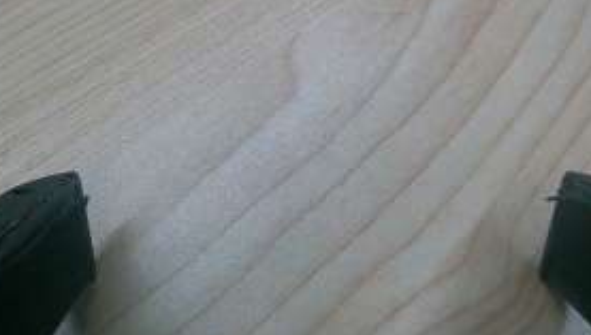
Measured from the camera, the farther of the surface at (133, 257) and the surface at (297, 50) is the surface at (297, 50).
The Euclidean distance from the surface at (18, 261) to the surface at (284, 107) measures 7.0 cm.
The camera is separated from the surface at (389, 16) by 12.8 cm.
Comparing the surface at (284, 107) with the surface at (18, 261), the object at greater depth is the surface at (284, 107).
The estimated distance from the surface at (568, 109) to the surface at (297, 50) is 6.9 cm.
